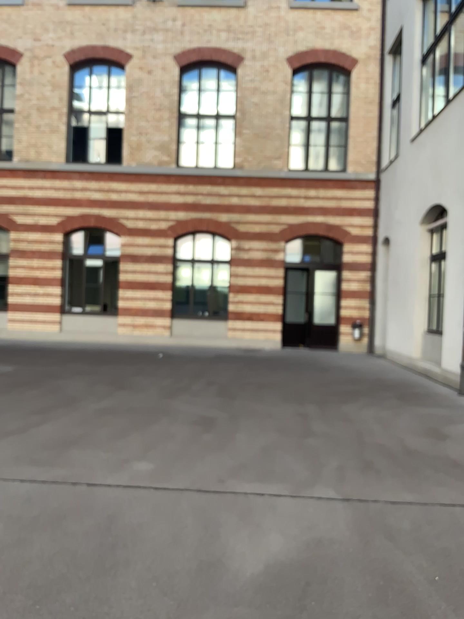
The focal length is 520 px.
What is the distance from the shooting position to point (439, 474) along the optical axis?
13.7ft

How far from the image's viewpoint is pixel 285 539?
2963mm

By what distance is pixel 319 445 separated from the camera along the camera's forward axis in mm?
4809

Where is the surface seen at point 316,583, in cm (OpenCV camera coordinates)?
(40, 133, 254)

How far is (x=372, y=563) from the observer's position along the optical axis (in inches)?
107

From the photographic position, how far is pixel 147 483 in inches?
145

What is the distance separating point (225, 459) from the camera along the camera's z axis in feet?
14.2

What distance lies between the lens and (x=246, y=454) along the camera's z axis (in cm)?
447

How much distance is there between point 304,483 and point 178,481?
921 mm

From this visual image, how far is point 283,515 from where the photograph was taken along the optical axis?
3.29 meters

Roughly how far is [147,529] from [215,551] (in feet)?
1.45

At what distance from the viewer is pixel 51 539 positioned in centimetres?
284

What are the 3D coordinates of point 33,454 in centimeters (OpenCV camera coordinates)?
(-157, 116, 412)

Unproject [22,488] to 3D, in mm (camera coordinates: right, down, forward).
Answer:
(-1411, 1207, 3498)
